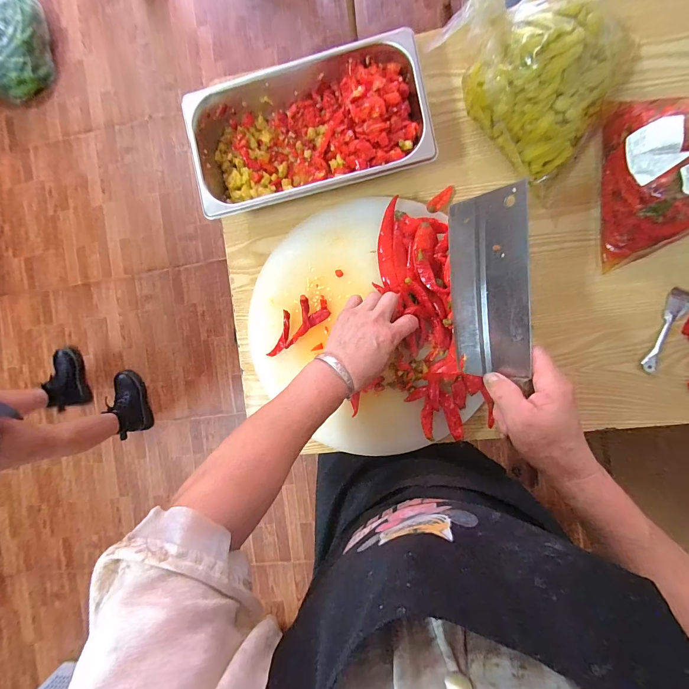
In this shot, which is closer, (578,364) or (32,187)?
(578,364)

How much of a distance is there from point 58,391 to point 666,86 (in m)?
1.836

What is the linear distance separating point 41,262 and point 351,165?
5.518 feet

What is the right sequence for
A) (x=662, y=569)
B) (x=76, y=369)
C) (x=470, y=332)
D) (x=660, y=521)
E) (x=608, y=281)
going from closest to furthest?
(x=662, y=569)
(x=470, y=332)
(x=608, y=281)
(x=660, y=521)
(x=76, y=369)

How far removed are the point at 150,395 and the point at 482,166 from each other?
1.405 meters

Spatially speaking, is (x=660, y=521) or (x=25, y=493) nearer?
(x=660, y=521)

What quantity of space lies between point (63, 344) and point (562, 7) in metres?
1.788

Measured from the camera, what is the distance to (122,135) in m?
1.319

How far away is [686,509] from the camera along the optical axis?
2.396ft

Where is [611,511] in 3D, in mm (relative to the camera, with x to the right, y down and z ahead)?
(227, 142, 281)

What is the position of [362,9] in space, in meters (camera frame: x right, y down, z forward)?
(0.063, -1.174, 1.156)

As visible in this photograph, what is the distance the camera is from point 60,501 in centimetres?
134.3

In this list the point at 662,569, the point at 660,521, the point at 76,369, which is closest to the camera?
the point at 662,569

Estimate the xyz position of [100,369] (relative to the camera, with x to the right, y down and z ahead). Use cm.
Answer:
(-99.4, 10.0, 134.4)

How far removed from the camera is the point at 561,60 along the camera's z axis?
35.5cm

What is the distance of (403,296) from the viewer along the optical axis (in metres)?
0.457

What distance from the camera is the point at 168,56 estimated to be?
1.340 meters

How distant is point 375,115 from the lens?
1.378ft

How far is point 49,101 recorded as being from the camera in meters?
1.377

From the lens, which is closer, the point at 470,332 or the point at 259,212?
the point at 470,332

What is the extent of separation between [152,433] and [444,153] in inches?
56.42

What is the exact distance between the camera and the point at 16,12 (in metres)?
1.202

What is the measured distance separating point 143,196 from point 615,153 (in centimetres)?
149.3
